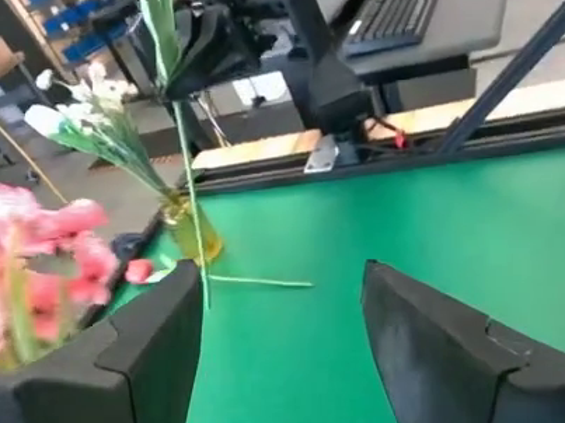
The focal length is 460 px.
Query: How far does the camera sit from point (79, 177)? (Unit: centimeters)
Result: 367.0 centimeters
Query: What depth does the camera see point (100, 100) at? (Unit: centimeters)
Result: 59.5 centimeters
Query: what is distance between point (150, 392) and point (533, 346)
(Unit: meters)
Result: 0.056 meters
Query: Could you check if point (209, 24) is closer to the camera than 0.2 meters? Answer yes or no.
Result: no
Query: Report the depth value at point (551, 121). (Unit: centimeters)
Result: 64.6 centimeters
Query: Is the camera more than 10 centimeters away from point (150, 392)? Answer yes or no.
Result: no
